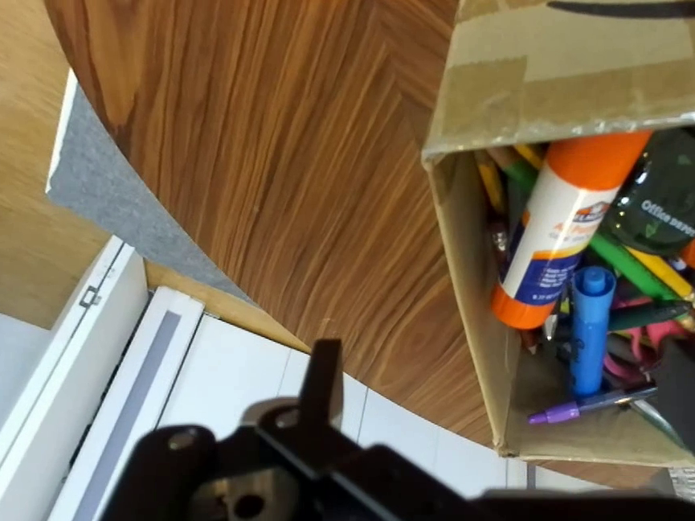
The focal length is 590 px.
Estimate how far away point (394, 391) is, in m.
0.533
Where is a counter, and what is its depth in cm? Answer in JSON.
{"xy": [267, 162], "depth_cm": 33.2}
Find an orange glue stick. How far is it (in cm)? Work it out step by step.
Position in the image: (561, 234)
Endpoints: (528, 201), (592, 236)
Span in the image = sqrt((592 - 528)^2 + (236 - 201)^2) = 73 px
Actual span: about 2.6 cm
Depth = focal length * actual span / span in the image = 590 * 2.6 / 73 = 21.0 cm
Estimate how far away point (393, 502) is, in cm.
8.5
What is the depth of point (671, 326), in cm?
30.2
